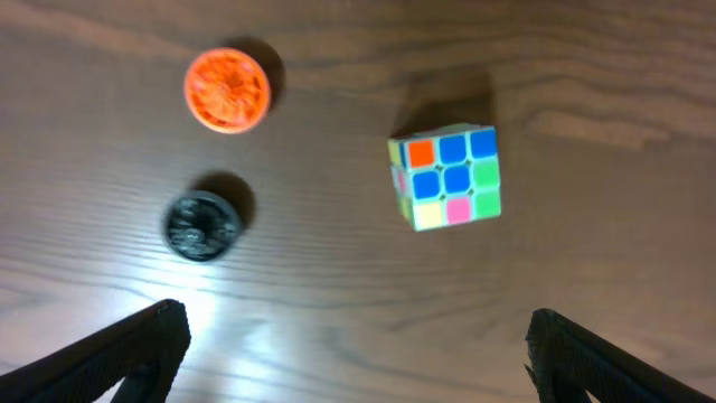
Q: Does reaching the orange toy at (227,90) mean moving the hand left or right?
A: left
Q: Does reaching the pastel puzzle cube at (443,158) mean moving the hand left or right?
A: right
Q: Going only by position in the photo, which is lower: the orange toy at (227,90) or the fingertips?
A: the fingertips
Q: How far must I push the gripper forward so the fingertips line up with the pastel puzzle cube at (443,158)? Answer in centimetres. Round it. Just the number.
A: 14
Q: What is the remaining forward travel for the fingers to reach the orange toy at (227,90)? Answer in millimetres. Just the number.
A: 163
